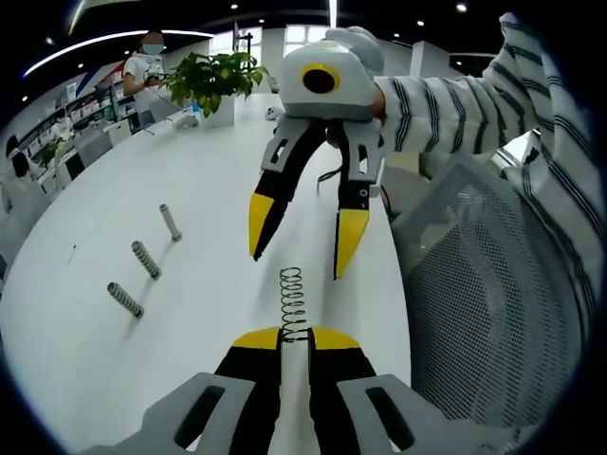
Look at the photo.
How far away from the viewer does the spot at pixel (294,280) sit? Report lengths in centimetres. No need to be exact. 22
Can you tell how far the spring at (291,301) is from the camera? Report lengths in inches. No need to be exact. 8
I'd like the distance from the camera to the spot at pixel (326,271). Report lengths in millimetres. 234
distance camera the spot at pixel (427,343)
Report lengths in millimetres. 179
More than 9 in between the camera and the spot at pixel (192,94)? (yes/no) yes
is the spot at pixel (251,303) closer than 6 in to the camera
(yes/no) no
